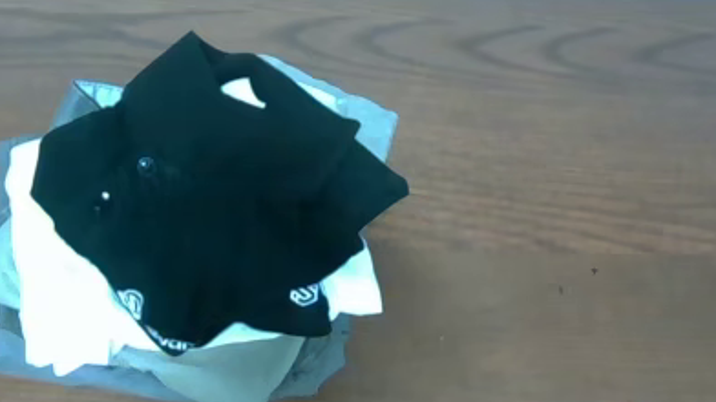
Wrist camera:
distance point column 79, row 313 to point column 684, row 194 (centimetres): 54.1
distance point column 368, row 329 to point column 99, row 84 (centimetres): 31.1
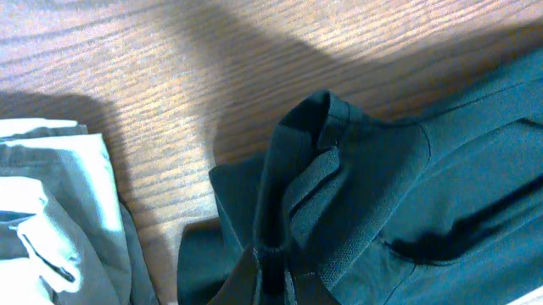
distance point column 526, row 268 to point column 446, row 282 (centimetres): 8.9
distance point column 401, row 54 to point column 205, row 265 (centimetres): 27.9
